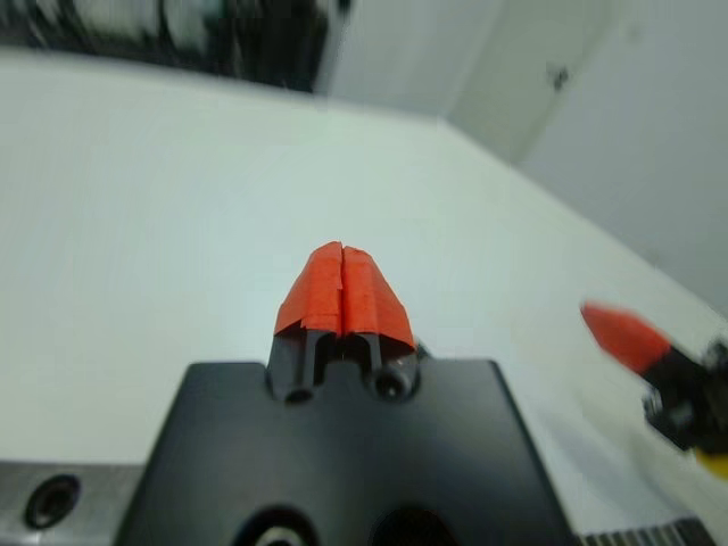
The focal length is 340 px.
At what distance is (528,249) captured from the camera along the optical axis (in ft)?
1.65

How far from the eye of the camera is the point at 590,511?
210 mm

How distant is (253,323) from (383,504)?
20.4 centimetres

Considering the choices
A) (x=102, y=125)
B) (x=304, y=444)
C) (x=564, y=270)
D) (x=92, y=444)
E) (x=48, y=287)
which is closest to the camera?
(x=304, y=444)

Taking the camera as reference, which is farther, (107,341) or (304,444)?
(107,341)

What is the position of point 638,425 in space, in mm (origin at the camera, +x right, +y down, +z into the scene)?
(251, 119, 285)

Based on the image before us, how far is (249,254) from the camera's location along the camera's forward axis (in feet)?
0.94

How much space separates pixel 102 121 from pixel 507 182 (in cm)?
74.3

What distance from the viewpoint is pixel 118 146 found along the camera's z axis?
13.58 inches

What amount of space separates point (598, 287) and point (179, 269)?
1.763 feet

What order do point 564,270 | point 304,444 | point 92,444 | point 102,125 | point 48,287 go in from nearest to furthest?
1. point 304,444
2. point 92,444
3. point 48,287
4. point 102,125
5. point 564,270

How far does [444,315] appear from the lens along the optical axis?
0.31m

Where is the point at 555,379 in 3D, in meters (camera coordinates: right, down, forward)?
(0.185, 0.081, 0.296)

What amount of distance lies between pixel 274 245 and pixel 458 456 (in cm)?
27.9

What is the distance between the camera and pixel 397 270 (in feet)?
1.13

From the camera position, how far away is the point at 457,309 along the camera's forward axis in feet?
1.07

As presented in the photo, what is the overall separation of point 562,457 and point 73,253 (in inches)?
14.29

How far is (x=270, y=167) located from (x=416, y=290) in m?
0.24

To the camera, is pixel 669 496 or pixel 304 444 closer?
pixel 304 444

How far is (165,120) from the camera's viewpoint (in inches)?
16.70

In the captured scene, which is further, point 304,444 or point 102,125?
point 102,125

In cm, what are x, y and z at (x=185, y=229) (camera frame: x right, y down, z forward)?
(-13.0, -4.7, 28.5)

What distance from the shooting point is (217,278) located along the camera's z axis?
256 millimetres
